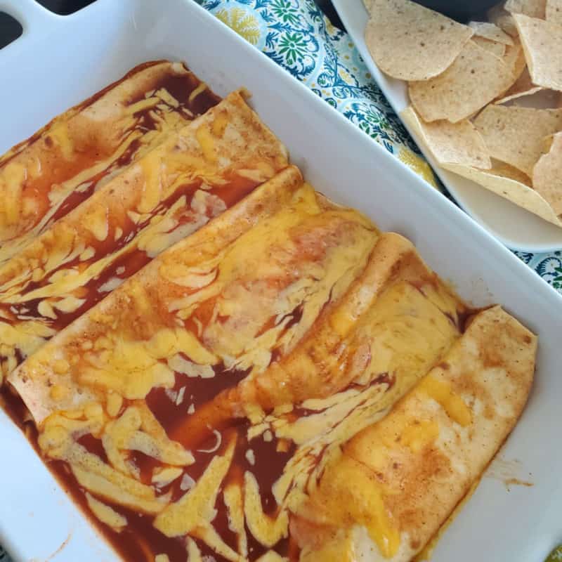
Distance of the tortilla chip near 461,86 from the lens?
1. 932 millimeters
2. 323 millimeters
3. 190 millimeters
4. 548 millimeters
4
